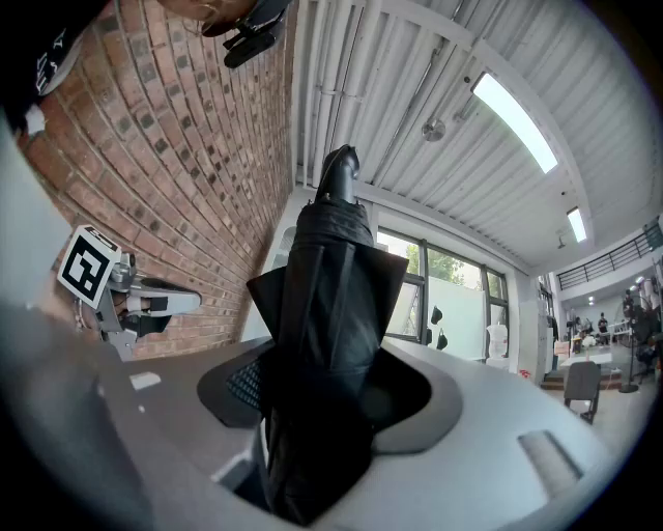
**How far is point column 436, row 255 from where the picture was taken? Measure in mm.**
Roughly 2269 mm from the viewpoint.

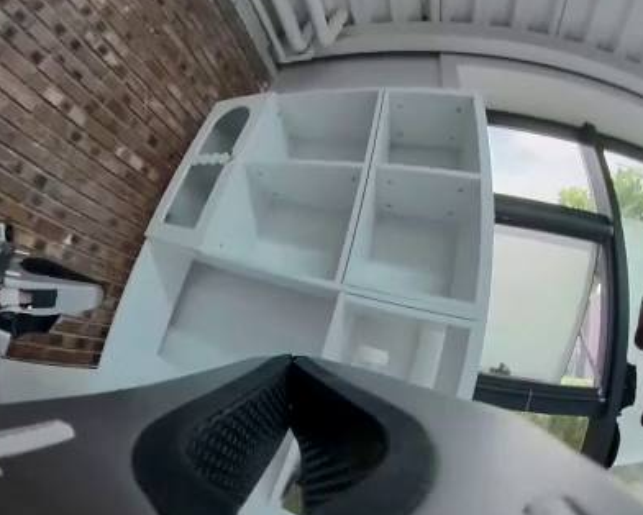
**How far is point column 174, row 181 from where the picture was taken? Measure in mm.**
Roughly 767 mm from the viewpoint.

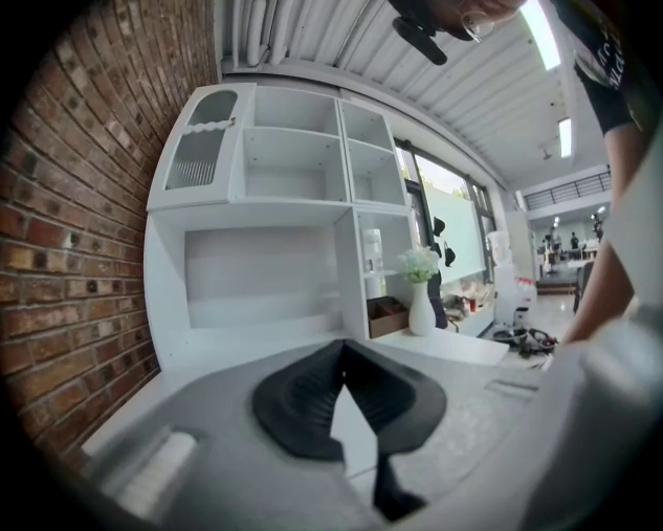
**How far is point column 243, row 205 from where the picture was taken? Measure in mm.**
Roughly 438 mm from the viewpoint.

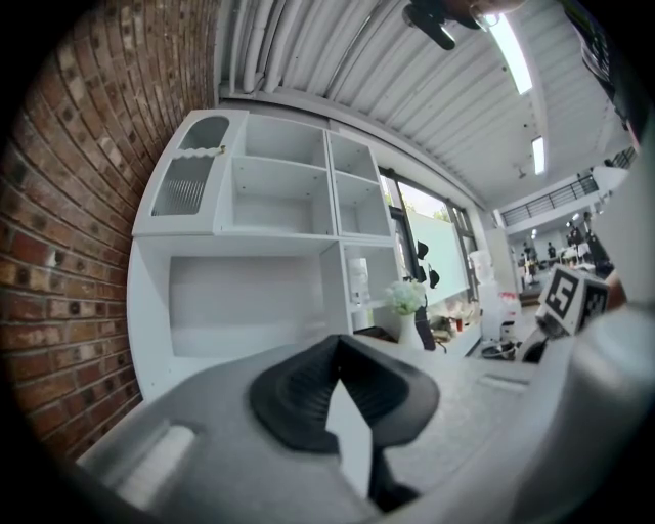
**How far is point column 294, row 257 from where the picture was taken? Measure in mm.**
Roughly 766 mm from the viewpoint.

